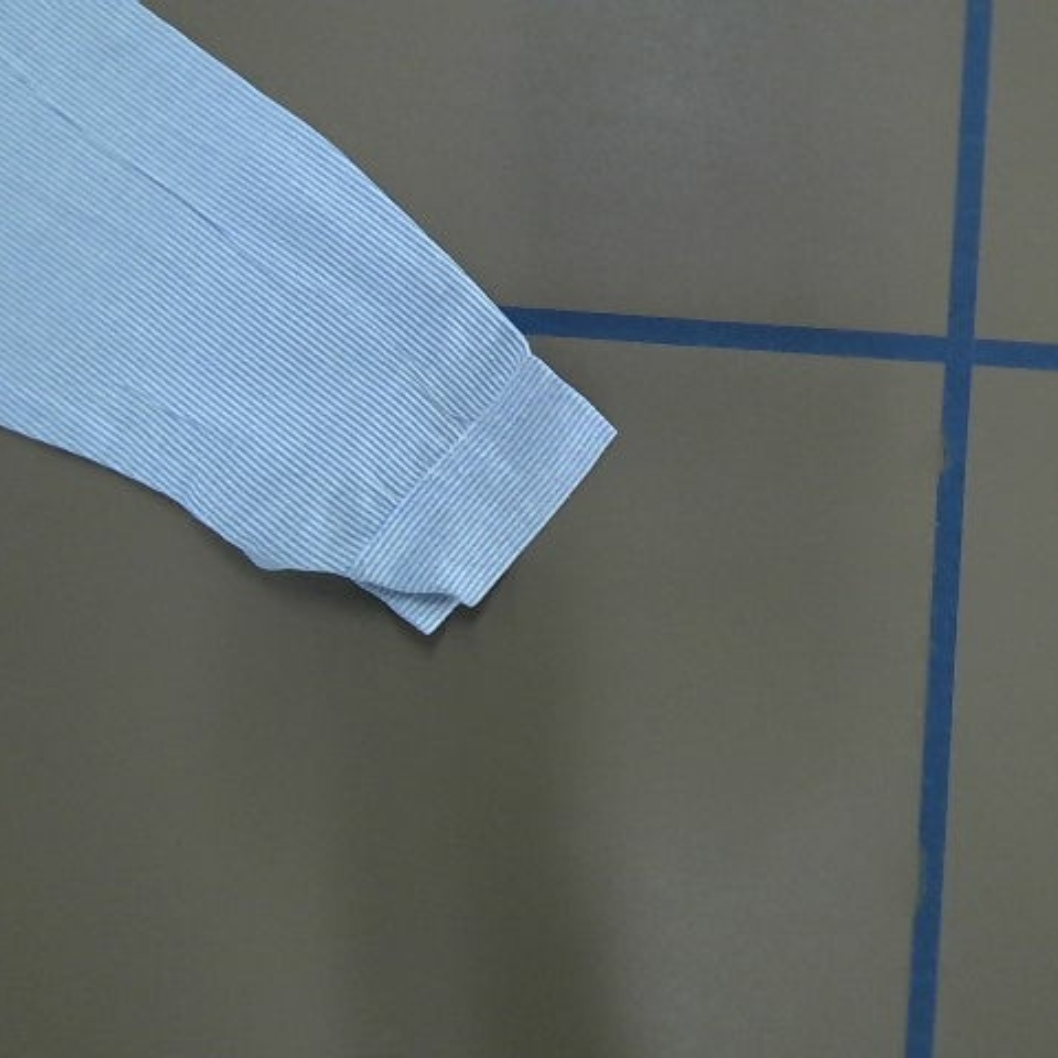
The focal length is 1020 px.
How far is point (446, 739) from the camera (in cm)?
37.2
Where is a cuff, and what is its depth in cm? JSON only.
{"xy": [525, 452], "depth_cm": 37.5}
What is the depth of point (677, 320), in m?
0.38
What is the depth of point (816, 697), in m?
0.37
